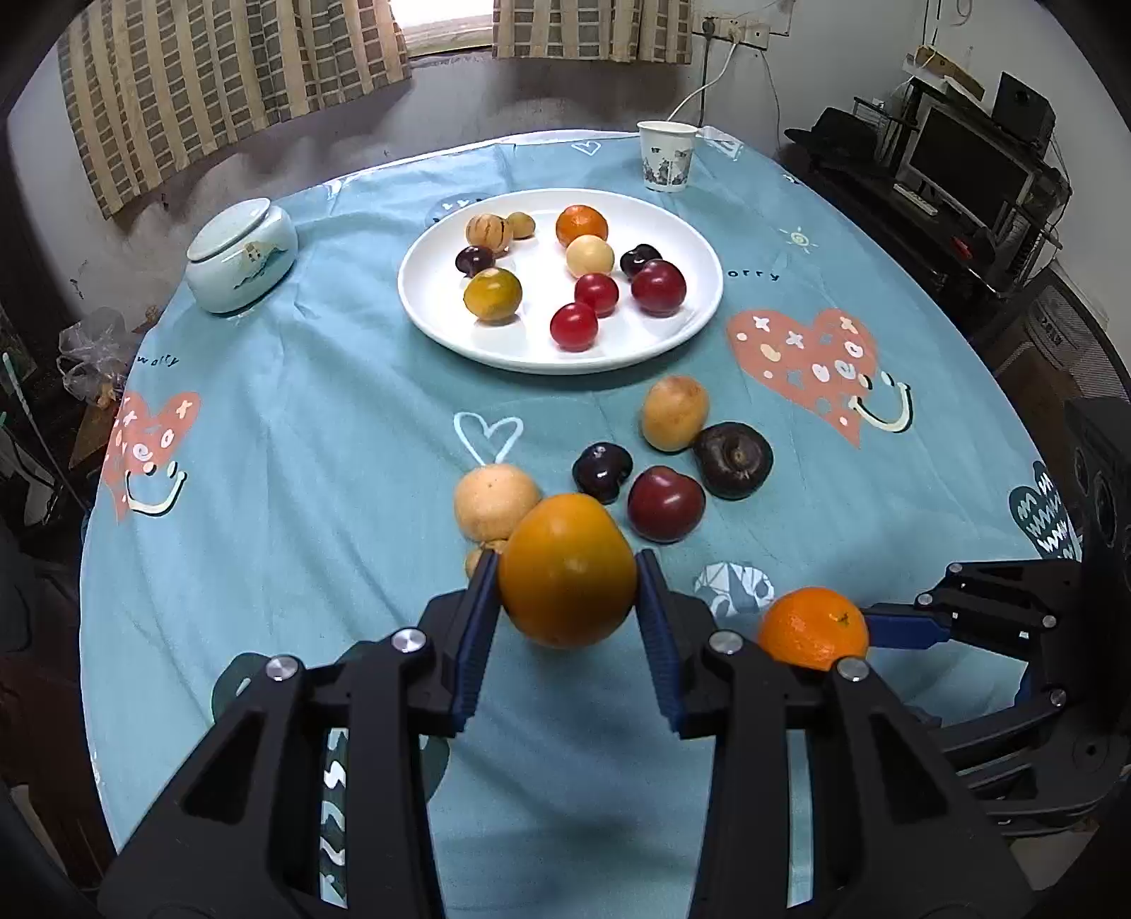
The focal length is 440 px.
> Which way should the wrist camera pan, left or right, to bring the pale ceramic jar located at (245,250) to the middle of the image?
Left
> To fix the centring error on the pale ceramic jar, should the camera be rotated right or left?
Left
> If the rule is 'grab the paper cup unless it is farther from the camera than the smooth yellow-orange fruit located at (567,566)', should the paper cup be grabbed?
No
> Suppose a cable pulls the pale ceramic jar and the smooth yellow-orange fruit located at (567,566) toward the lens at the same speed. Does the smooth yellow-orange fruit located at (567,566) arrive first?
Yes
